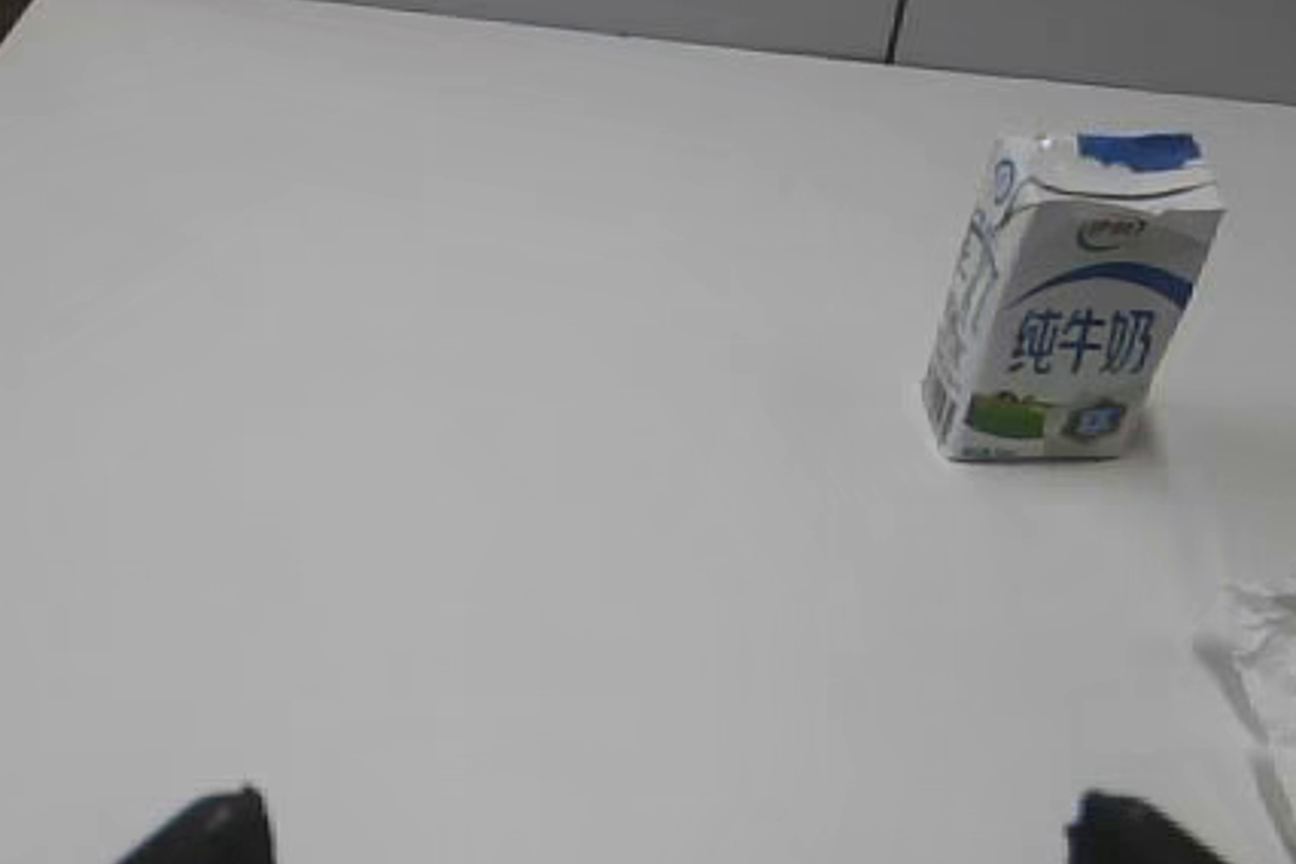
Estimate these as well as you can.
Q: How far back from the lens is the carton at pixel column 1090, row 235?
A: 456mm.
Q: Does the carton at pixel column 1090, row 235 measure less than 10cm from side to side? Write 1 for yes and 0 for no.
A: 1
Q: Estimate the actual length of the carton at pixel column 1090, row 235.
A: Approximately 113mm.
